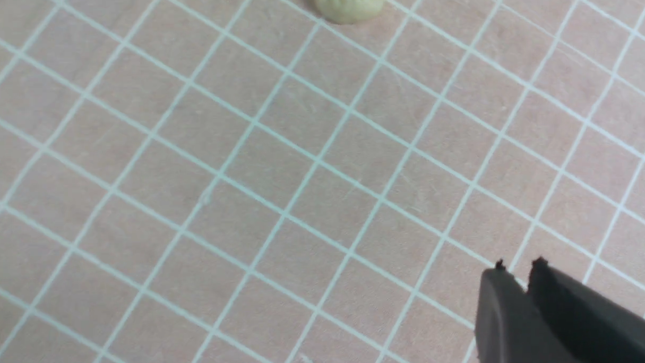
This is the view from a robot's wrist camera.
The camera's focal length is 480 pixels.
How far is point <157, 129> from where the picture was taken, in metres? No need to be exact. Estimated at 0.30 m.
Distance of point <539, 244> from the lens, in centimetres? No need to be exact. Point <539, 244> sits about 31 cm away.
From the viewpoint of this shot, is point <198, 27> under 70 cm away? Yes
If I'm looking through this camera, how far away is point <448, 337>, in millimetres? The depth is 296 mm.
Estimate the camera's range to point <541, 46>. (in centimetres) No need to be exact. Looks like 33 cm.
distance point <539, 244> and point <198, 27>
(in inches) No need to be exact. ~10 in
